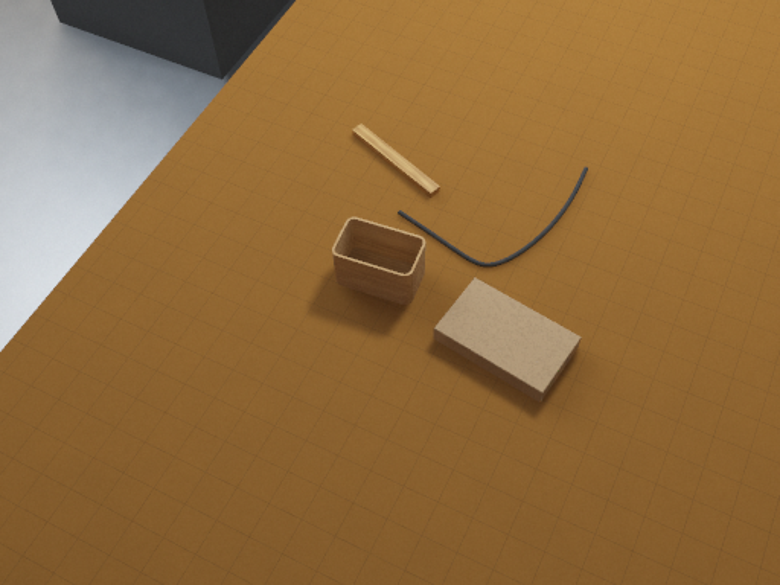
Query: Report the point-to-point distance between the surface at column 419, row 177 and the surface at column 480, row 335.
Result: 10.1 inches.
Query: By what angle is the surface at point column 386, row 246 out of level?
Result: 90 deg.
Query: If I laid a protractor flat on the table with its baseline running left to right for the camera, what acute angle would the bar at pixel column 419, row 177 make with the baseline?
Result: 48 deg.
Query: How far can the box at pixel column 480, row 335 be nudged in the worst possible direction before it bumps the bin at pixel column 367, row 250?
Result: 2.0 inches.
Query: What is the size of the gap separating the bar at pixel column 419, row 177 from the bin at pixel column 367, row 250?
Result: 4.1 inches.
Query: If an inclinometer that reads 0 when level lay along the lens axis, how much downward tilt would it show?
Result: 57 deg.
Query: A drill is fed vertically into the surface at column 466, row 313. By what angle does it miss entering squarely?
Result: 0 deg.
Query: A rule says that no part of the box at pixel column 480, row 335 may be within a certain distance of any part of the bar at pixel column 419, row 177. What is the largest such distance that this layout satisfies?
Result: 5.9 inches.
